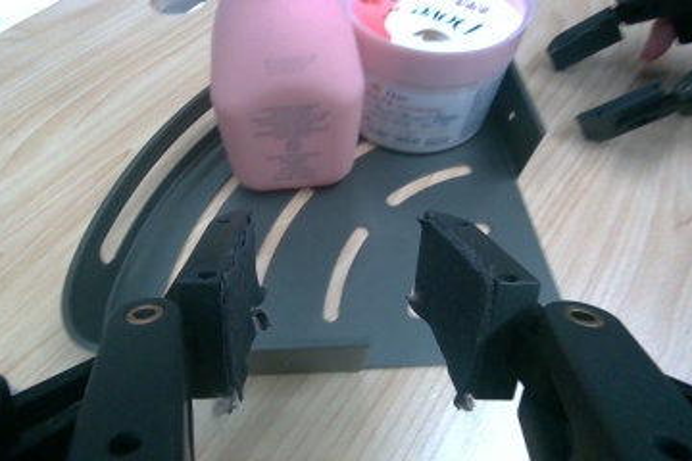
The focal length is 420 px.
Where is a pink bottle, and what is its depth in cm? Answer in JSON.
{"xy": [287, 91], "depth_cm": 17.4}
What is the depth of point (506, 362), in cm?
7.9
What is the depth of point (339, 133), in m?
0.20
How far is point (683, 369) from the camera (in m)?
0.18
